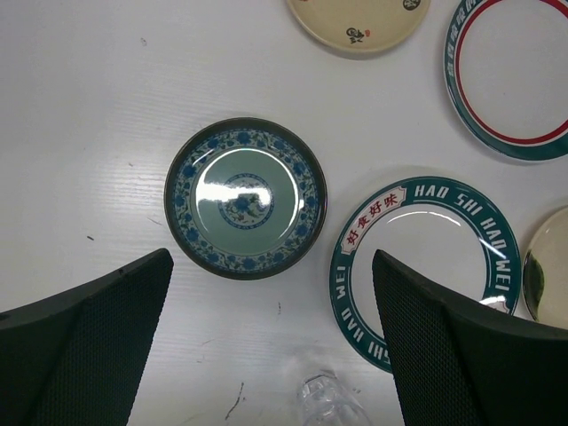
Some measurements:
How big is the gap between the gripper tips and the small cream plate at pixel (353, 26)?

About 288 mm.

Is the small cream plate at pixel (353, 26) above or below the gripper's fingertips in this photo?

Above.

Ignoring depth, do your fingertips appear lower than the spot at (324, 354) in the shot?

No.

